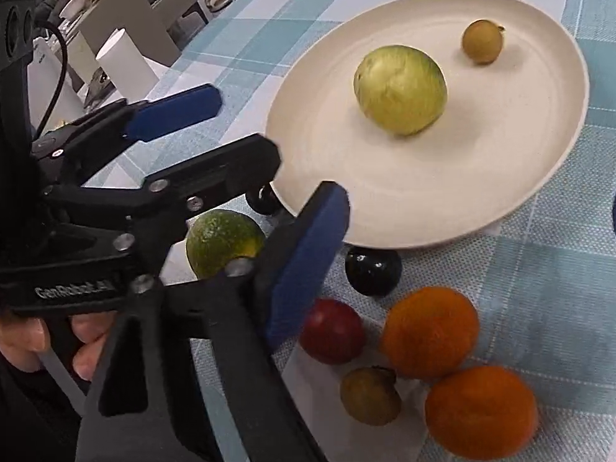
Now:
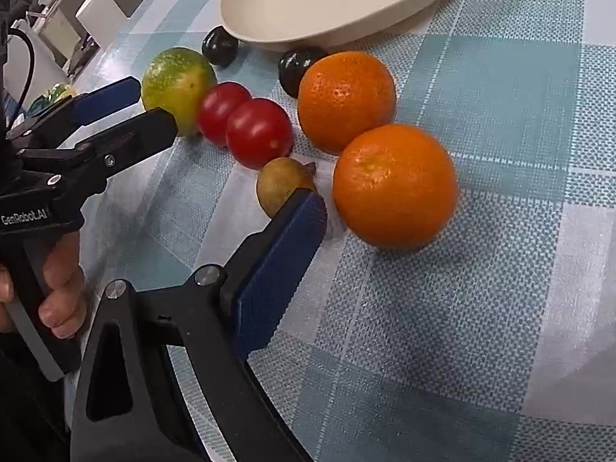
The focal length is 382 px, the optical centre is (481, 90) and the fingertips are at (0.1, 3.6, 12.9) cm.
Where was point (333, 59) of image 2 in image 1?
[422, 304]
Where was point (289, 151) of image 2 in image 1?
[361, 348]
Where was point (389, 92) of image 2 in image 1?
[475, 334]
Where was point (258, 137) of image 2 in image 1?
[331, 339]
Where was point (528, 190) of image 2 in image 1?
[592, 406]
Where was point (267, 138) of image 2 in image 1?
[342, 342]
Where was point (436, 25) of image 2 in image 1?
[509, 227]
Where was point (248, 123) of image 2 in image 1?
[319, 325]
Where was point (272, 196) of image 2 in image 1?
[362, 411]
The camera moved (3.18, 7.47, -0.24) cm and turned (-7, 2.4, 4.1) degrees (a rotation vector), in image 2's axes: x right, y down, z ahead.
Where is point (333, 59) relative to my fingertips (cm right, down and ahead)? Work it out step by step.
In image 1: (422, 304)
Lens distortion: too large to triangulate
Estimated depth: about 13.2 cm
Right of the camera: about -5.4 cm
Down from the camera: about -1.1 cm
Offset = (right, down, depth) - fingertips = (-5.4, -1.1, 13.2) - (0.1, 3.6, 12.9) = (-5.5, -4.7, 0.3) cm
Is that point where the fingertips would close? no
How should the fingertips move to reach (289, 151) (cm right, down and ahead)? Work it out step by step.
In image 1: (361, 348)
Lens distortion: too large to triangulate
Estimated depth: about 14.7 cm
Right of the camera: about -8.2 cm
Down from the camera: about 2.6 cm
Offset = (right, down, depth) - fingertips = (-8.2, 2.6, 14.7) - (0.1, 3.6, 12.9) = (-8.3, -1.0, 1.8) cm
Is that point where the fingertips would close? no
